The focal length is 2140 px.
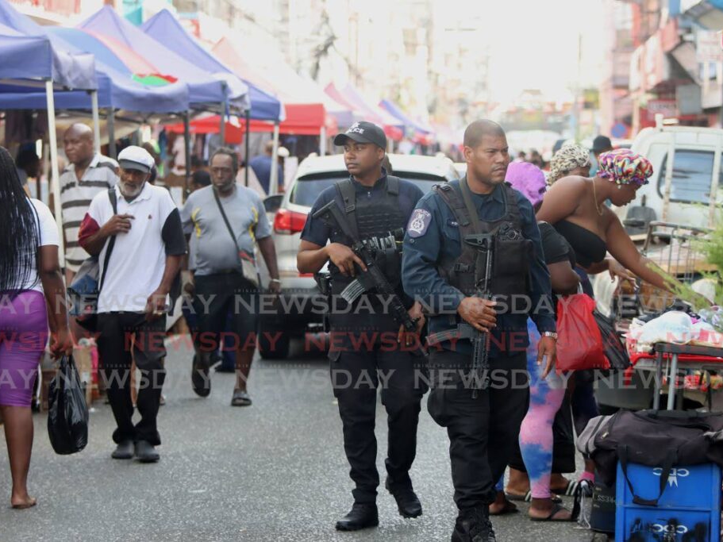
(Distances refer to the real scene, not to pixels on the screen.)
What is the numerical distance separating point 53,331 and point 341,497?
181 cm

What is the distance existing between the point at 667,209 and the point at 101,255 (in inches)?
326

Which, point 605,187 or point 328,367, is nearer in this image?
point 605,187

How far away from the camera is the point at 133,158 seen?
1314 centimetres

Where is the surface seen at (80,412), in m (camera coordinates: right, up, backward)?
(-1.52, -0.77, -11.57)

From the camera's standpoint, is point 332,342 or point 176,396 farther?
point 176,396

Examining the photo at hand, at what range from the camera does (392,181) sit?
34.9 feet

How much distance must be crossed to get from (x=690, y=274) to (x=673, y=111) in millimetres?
44645

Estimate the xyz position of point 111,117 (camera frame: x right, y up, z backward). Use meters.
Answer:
(-2.61, 1.61, -22.29)

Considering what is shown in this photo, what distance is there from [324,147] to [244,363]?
74.8 ft

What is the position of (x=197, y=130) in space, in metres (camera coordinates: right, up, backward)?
(-2.86, 2.45, -37.18)

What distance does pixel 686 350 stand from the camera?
9.72 meters

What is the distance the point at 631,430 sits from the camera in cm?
901

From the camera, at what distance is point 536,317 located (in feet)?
31.6

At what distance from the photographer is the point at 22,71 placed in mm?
16635

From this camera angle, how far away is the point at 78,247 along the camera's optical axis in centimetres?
1826

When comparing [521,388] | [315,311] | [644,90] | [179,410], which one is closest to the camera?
[521,388]

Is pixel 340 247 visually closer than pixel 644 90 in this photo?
Yes

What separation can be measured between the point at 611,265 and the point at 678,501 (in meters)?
4.67

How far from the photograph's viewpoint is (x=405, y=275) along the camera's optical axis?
9352mm

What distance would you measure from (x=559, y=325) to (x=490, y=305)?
1.57 metres

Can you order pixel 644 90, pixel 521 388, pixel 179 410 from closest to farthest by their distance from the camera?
pixel 521 388 < pixel 179 410 < pixel 644 90

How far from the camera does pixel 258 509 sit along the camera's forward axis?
11.2 metres
